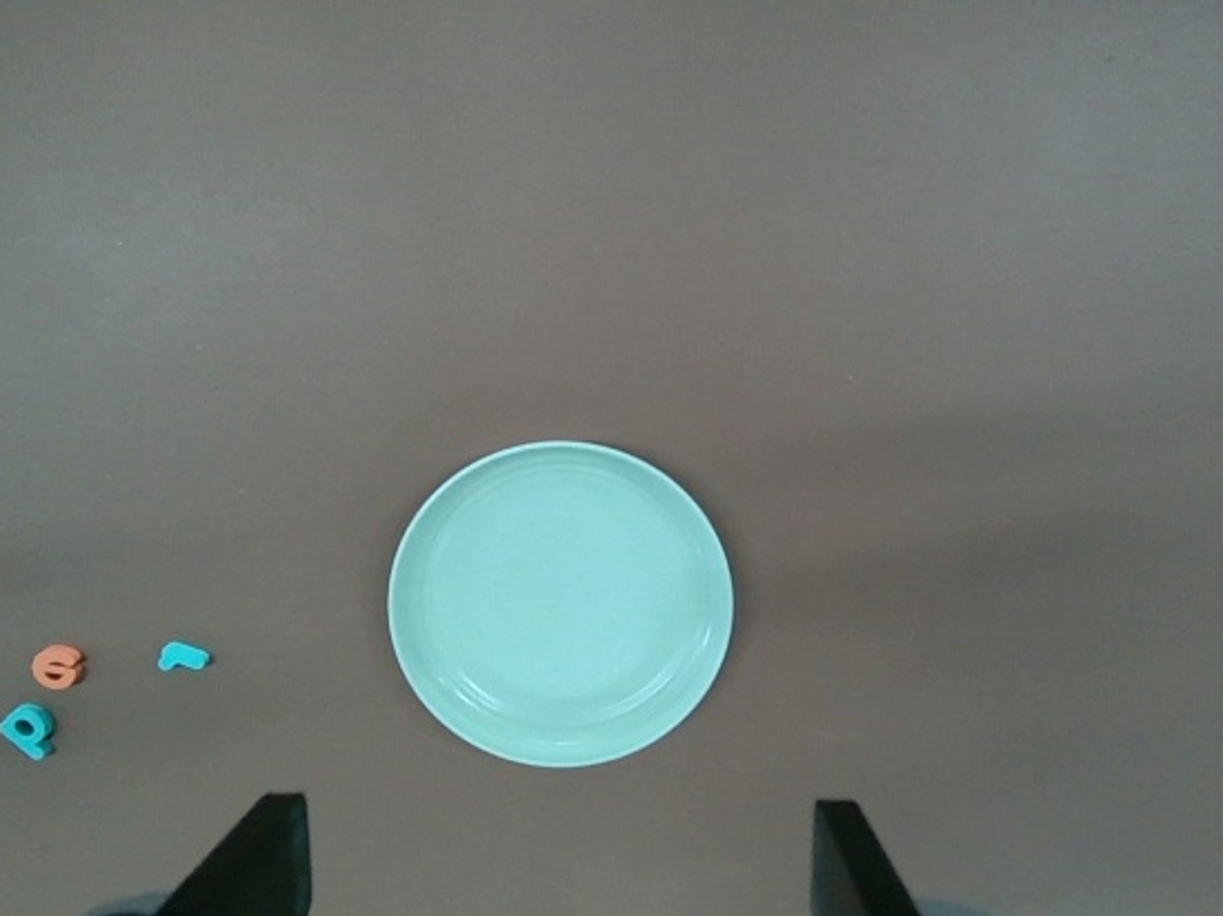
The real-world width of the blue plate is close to 19.7 centimeters.
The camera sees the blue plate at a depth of 51.6 centimeters.
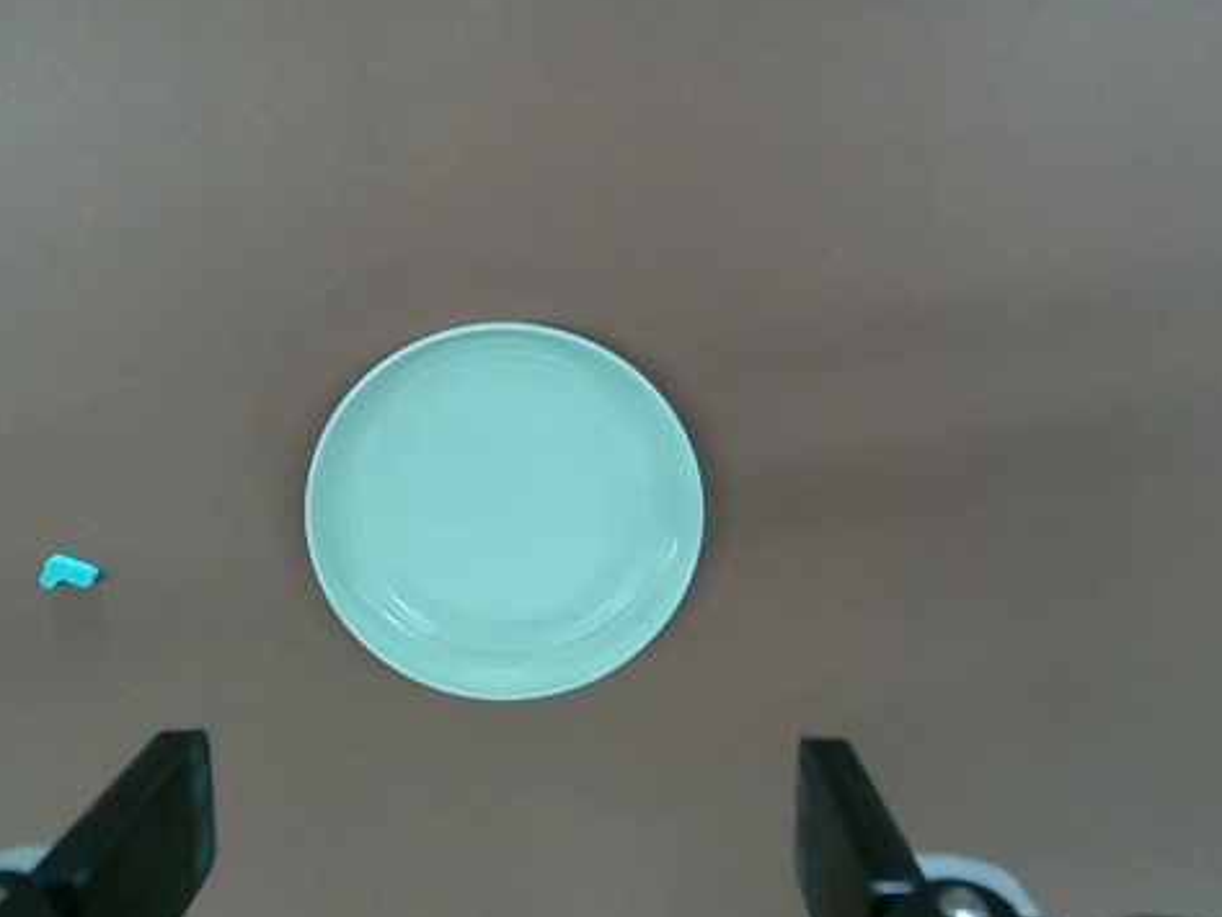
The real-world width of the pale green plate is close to 19.7 centimeters.
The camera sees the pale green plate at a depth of 52.0 centimeters.
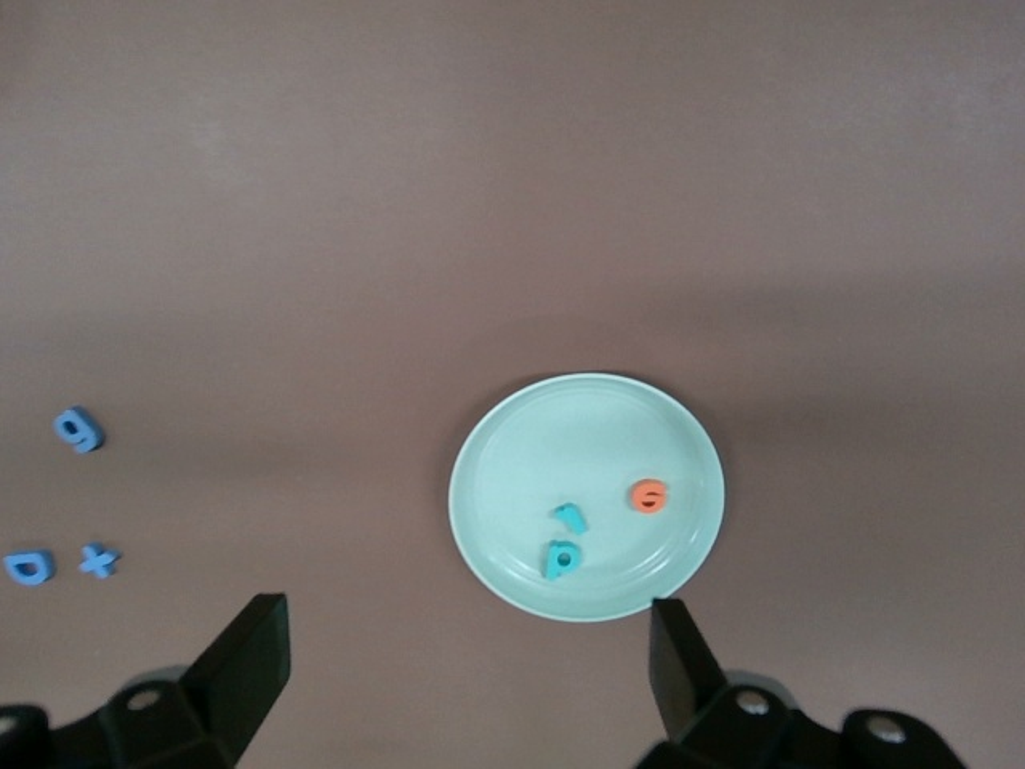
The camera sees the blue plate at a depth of 45.6 centimeters.
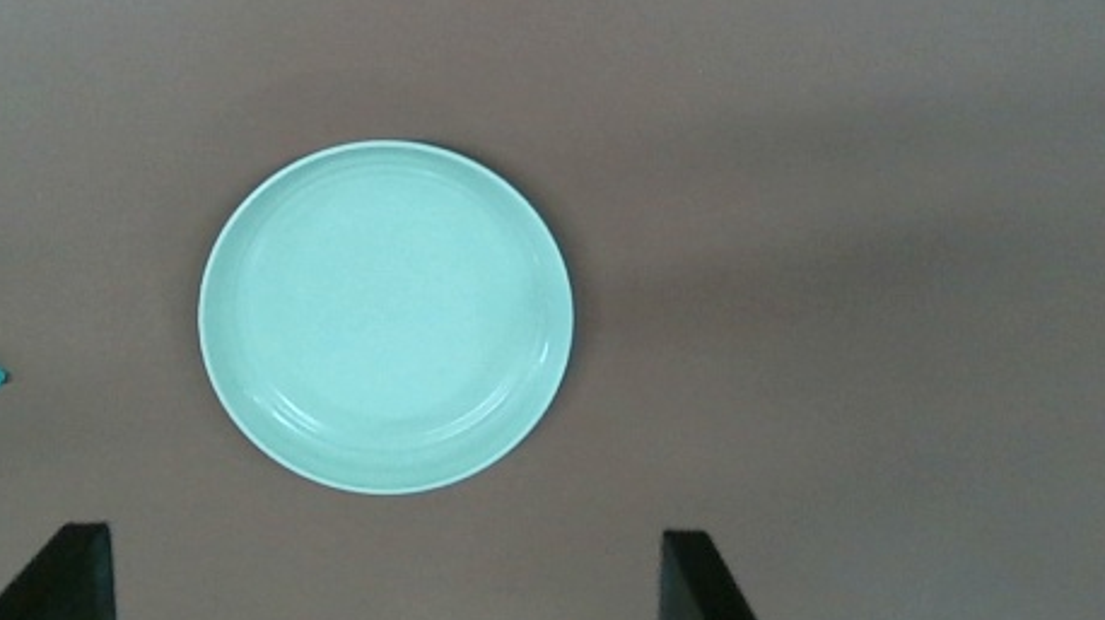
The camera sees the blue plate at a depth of 51.5 centimeters.
